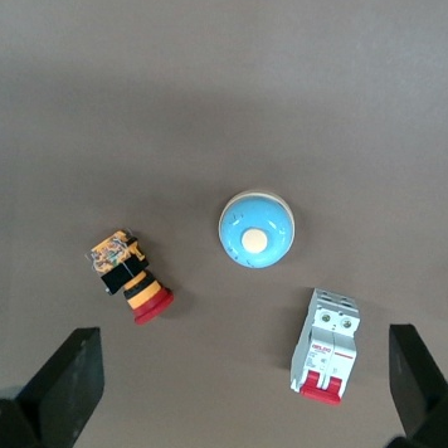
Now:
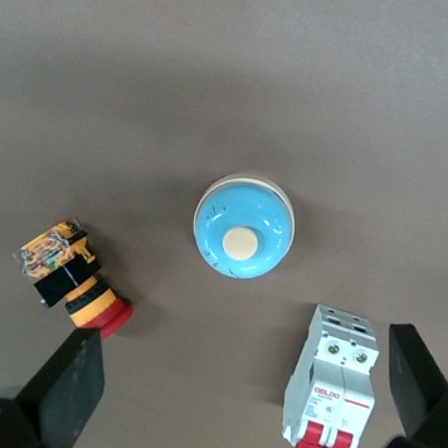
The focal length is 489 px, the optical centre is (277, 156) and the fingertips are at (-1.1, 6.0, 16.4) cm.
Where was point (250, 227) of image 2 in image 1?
[261, 229]
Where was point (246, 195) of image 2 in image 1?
[257, 206]
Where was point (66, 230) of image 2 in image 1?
[122, 236]
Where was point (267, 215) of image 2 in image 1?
[274, 220]
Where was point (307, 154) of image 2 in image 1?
[302, 173]
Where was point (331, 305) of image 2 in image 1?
[325, 288]
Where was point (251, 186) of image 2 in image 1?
[261, 199]
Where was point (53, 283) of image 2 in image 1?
[115, 276]
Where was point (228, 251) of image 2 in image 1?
[246, 247]
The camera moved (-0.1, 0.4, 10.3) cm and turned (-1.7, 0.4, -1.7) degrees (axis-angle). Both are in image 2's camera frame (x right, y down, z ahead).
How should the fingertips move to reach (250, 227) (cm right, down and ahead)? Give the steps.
In image 1: (261, 229)
Lens distortion: small, but the point shifts too little to triangulate reliably
Depth ~ 28.0 cm
Right of the camera = (x - centre x) * depth / focal length = (250 - 277) * 28.0 / 489 = -1.5 cm
Down from the camera = (y - centre y) * depth / focal length = (227 - 156) * 28.0 / 489 = 4.1 cm
From the fingertips = (right, down, depth) - fingertips = (-1.5, 4.1, 28.0) - (-1.1, 6.0, 16.4) = (-0.4, -1.9, 11.6) cm
If I closed now, would that point be between the fingertips? no
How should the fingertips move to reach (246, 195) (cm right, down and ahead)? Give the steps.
In image 1: (257, 206)
Lens distortion: small
With the camera's turn undone = (257, 206) rotated by (1.7, -0.4, 1.7) degrees = (252, 191)
Parallax in x = 252 - 246 = 6 px, too small to triangulate
Depth ~ 28.6 cm
Right of the camera = (x - centre x) * depth / focal length = (246 - 277) * 28.6 / 489 = -1.8 cm
Down from the camera = (y - centre y) * depth / focal length = (195 - 156) * 28.6 / 489 = 2.3 cm
From the fingertips = (right, down, depth) - fingertips = (-1.8, 2.3, 28.6) - (-1.1, 6.0, 16.4) = (-0.7, -3.7, 12.2) cm
If I closed now, would that point be between the fingertips? no
